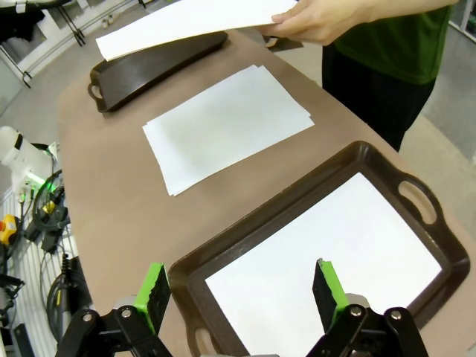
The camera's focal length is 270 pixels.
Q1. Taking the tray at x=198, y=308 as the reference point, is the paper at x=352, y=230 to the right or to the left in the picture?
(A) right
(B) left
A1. (A) right

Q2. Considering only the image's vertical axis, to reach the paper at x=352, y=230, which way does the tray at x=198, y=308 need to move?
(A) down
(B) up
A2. (B) up

